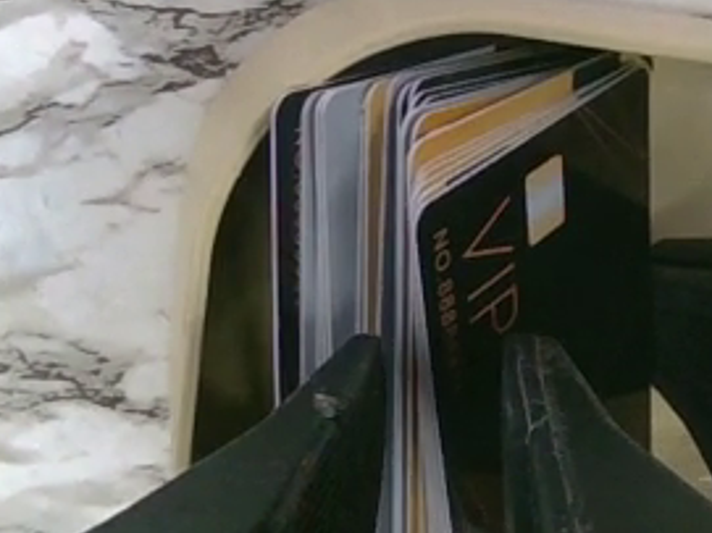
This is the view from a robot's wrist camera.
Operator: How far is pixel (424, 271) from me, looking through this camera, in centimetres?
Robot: The camera is 14.3 cm from pixel (424, 271).
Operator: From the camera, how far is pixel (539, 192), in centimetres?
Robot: Its depth is about 15.5 cm.
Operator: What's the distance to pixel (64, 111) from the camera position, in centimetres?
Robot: Estimated at 18.4 cm.
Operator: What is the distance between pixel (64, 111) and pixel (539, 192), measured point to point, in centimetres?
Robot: About 7.7 cm.
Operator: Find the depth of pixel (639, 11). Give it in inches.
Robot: I'd estimate 7.3 in.
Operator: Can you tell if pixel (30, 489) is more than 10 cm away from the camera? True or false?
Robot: True.
